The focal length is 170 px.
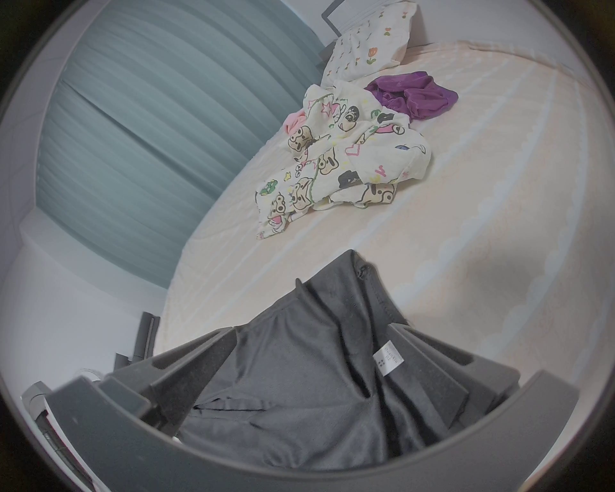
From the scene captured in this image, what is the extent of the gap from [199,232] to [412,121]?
4.156 feet

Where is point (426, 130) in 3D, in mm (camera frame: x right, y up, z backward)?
(180, 175, -185)

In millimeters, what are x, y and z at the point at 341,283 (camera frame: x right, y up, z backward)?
(34, -37, -157)

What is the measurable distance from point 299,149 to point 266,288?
25.5 cm

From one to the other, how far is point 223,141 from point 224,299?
4.535ft

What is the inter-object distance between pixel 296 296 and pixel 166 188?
175.7cm

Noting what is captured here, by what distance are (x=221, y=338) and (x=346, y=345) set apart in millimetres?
101

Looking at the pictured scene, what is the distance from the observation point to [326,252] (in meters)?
0.20

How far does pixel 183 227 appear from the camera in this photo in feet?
4.96

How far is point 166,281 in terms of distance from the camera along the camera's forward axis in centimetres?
187.3

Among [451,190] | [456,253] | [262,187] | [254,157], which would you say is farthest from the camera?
[254,157]

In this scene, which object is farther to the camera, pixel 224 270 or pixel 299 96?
pixel 299 96

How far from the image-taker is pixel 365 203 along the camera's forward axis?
0.19 meters

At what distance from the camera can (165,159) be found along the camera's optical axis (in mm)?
1059

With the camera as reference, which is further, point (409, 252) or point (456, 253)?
point (409, 252)

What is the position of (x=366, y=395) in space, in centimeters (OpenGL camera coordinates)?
(4.5, -11.1, -9.3)

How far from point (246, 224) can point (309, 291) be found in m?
0.32

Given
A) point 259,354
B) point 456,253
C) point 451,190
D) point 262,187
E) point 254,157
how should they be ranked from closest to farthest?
1. point 456,253
2. point 451,190
3. point 259,354
4. point 262,187
5. point 254,157

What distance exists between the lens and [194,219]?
1503mm

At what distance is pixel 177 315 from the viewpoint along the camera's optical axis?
1.789ft

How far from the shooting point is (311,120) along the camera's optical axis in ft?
0.80

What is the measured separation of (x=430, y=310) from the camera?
0.11 meters
